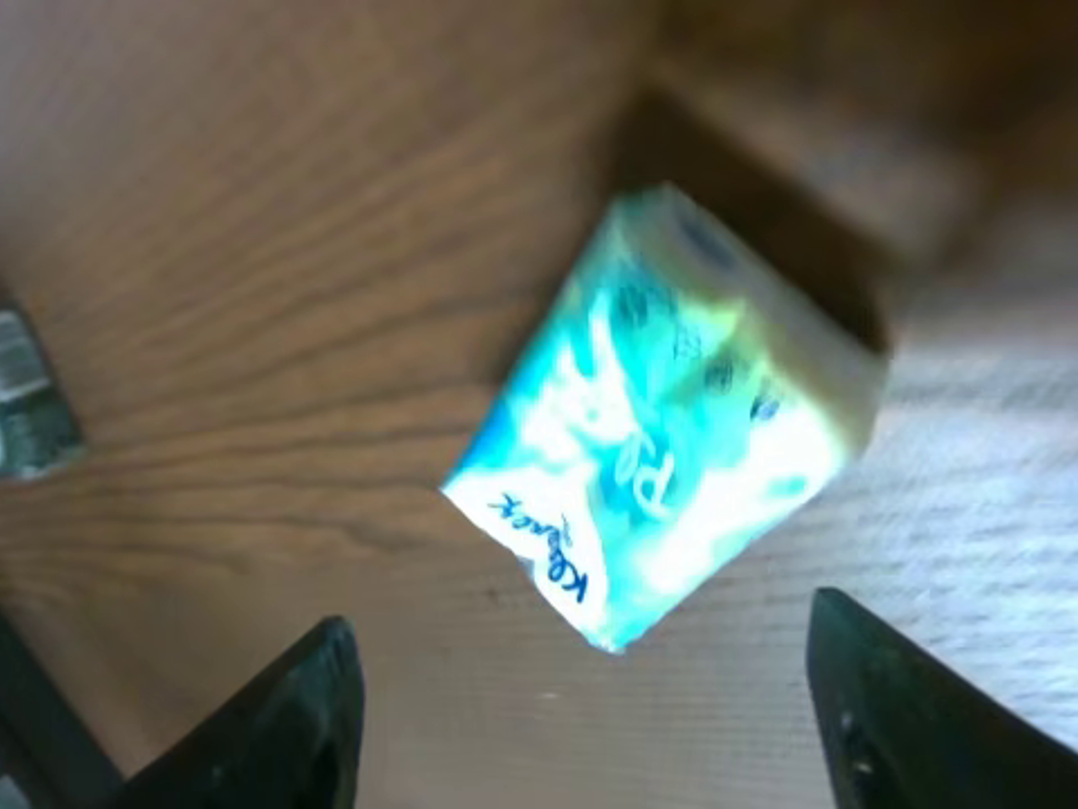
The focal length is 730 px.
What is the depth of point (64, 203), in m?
0.228
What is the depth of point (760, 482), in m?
0.106
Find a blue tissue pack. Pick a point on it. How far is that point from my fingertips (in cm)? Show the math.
Where the fingertips would meet: pixel (562, 669), depth ≈ 9.5 cm
Blue tissue pack: pixel (659, 416), depth ≈ 10.8 cm
Forward = object depth - fingertip depth = 10.8 - 9.5 = 1.3 cm
Right of the fingertips ≈ 1.4 cm
Down from the fingertips ≈ -3.3 cm
Straight-line distance = √(forward² + right² + down²) = √(1.3² + 1.4² + (-3.3)²) = 3.8 cm
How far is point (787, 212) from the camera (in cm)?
11.9
